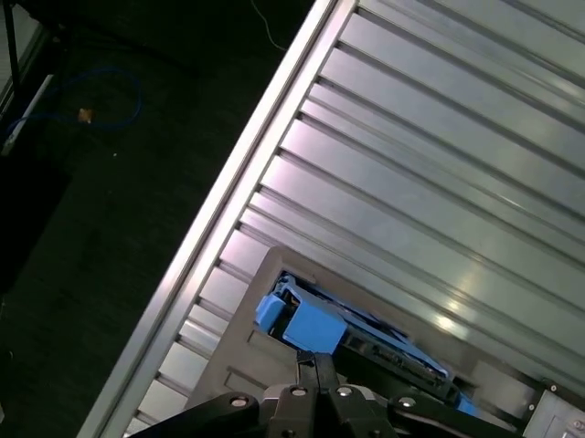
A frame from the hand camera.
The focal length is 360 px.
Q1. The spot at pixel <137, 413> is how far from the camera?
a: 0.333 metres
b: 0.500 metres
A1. a: 0.333 metres

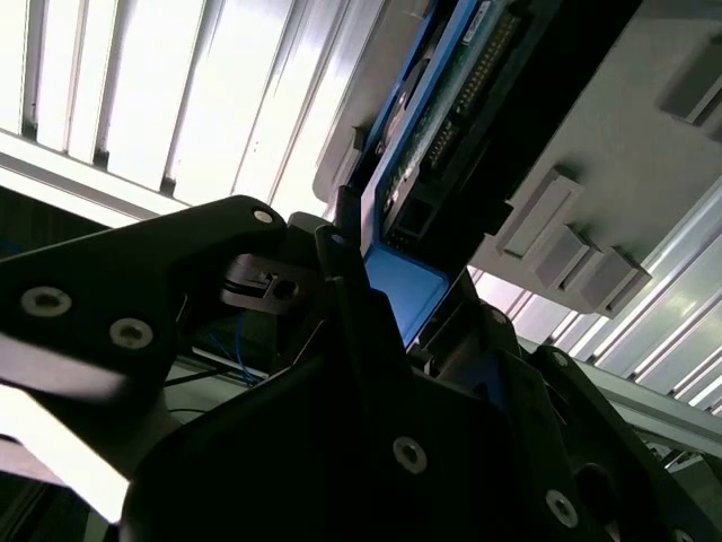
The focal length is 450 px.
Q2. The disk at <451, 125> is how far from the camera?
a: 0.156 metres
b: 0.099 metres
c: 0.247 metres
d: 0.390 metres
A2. b: 0.099 metres

